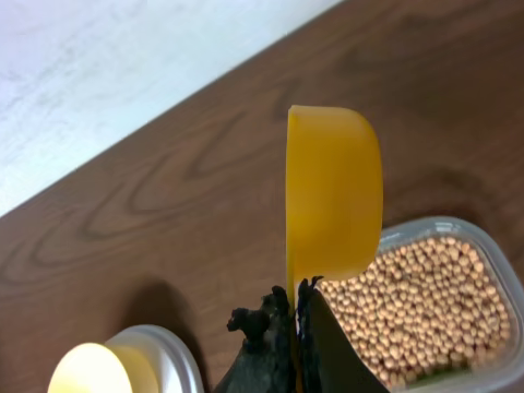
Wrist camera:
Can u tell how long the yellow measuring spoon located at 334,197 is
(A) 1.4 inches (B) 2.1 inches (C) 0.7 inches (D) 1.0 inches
(B) 2.1 inches
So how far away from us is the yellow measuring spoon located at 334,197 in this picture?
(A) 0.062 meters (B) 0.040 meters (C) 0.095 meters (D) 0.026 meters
(C) 0.095 meters
